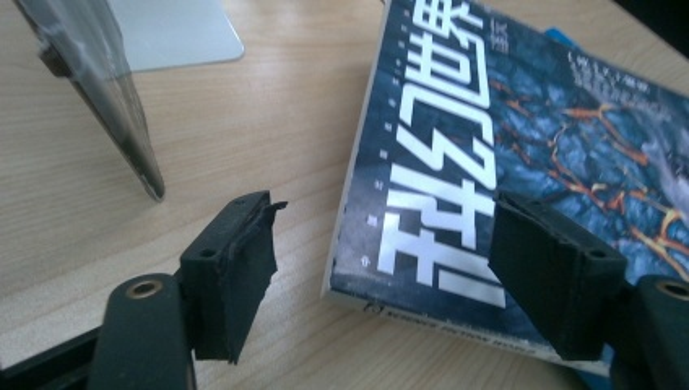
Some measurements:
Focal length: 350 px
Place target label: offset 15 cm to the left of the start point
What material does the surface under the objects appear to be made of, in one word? Wood
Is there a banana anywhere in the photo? No, there is no banana in the photo.
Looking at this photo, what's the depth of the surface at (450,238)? 11.1 centimeters
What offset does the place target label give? The label gives an offset of 15 cm.
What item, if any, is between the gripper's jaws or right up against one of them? A book or magazine
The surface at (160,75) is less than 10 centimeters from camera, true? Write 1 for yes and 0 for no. 0
